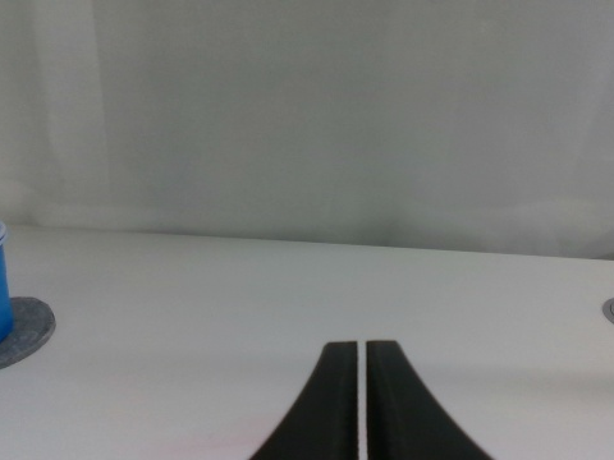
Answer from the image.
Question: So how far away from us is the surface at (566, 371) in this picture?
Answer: around 0.412 m

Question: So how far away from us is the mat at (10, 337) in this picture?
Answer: around 0.438 m

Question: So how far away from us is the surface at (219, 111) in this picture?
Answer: around 0.548 m

